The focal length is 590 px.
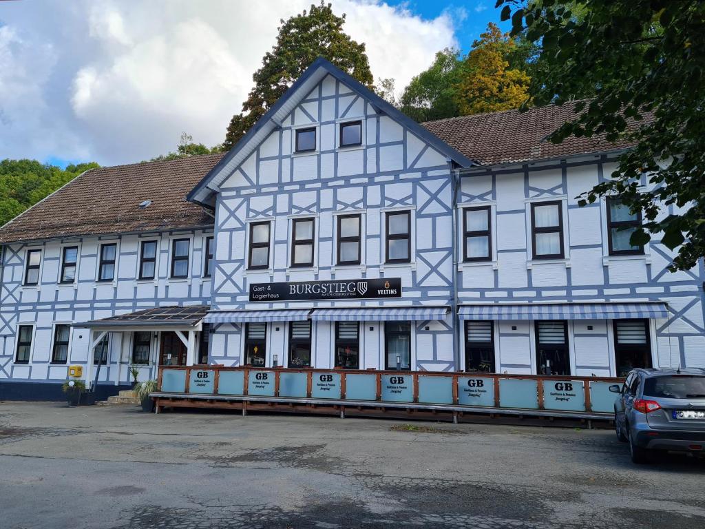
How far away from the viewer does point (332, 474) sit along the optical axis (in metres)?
8.46

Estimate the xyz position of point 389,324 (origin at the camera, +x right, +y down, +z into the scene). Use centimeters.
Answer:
(113, 183, 1822)

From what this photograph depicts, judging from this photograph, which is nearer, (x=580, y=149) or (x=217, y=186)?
(x=580, y=149)

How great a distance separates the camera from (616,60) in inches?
211

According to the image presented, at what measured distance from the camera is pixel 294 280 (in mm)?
19422

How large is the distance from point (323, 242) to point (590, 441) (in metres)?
10.3

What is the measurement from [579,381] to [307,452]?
719 centimetres

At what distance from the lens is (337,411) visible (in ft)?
52.8

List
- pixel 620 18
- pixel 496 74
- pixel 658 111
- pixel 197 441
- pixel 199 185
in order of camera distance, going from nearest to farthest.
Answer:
pixel 620 18, pixel 658 111, pixel 197 441, pixel 199 185, pixel 496 74

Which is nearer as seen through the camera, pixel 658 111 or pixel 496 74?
pixel 658 111

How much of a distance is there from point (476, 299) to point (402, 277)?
2.32 m

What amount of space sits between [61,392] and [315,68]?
15.7m

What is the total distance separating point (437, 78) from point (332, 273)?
129 feet

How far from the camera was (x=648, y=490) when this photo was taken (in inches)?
299

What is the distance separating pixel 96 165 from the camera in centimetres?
5688

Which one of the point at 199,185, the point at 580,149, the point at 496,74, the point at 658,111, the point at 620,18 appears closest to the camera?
the point at 620,18

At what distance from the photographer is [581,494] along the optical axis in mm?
7379

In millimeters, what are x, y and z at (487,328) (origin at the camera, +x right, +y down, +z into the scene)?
(3963, 1886, 17375)

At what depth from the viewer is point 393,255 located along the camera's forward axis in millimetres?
18531

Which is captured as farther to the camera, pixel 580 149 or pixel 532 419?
pixel 580 149

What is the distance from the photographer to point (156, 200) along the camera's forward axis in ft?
81.3

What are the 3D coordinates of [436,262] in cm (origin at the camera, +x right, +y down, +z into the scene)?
(254, -5, 1789)

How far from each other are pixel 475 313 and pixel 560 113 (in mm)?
8489
